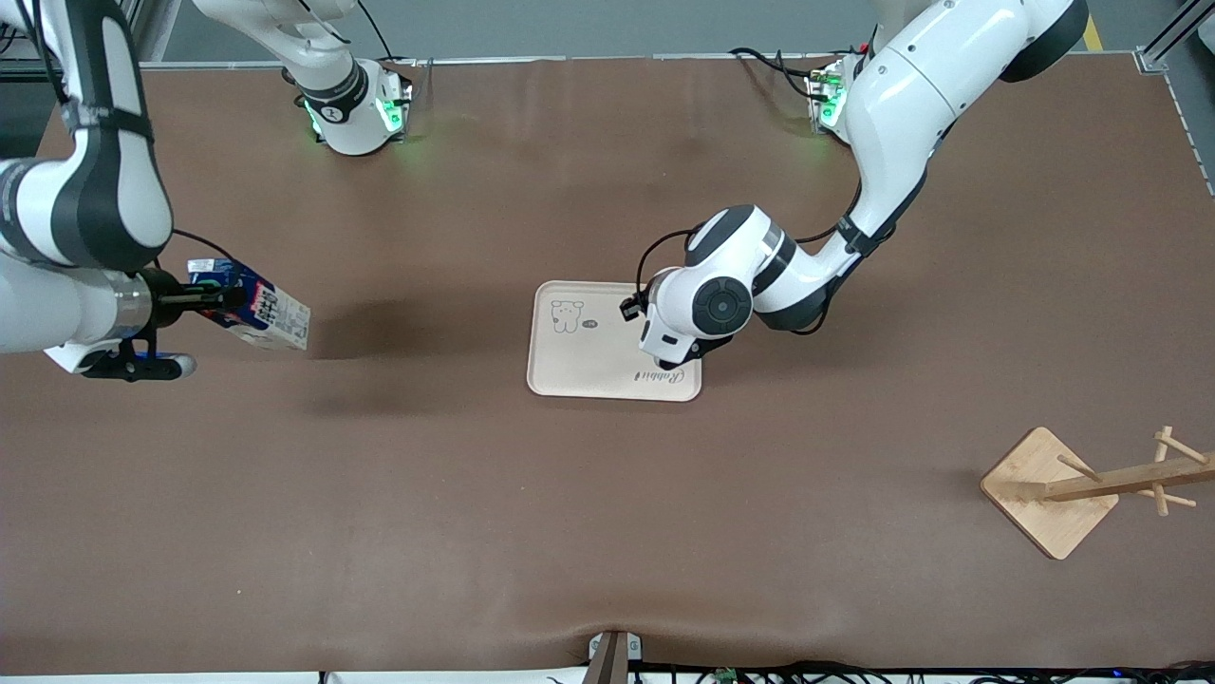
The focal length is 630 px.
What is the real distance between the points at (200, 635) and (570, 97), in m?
1.165
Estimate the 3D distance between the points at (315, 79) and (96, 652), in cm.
98.8
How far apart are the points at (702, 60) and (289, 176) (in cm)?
89.0
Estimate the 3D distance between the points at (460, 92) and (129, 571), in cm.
105.9
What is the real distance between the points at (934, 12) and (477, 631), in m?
0.995
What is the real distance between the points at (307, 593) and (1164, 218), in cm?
168.3
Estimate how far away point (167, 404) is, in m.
1.110
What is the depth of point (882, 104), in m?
0.642
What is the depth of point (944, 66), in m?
0.610
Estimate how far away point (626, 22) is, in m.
2.431
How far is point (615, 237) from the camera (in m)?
1.211
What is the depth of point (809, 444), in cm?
106.3
